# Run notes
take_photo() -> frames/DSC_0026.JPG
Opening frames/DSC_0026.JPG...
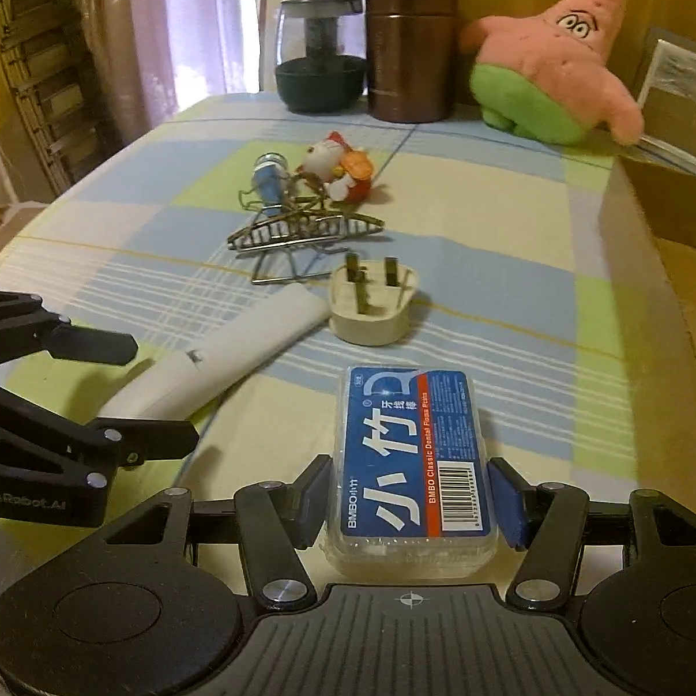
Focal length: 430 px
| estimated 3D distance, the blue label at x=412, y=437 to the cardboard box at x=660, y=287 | 13.8 centimeters. |
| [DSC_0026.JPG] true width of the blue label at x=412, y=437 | 4.1 centimeters. |
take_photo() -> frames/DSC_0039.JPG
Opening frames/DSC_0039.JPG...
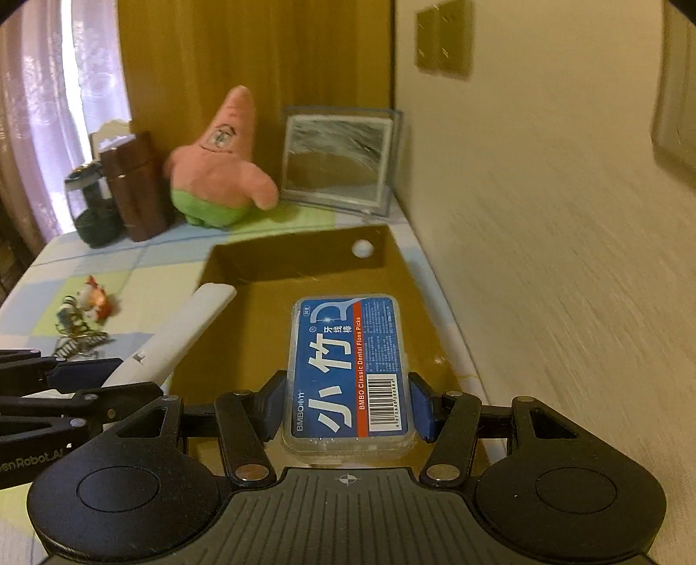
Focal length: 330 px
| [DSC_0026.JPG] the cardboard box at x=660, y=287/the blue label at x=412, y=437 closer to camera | The blue label. |
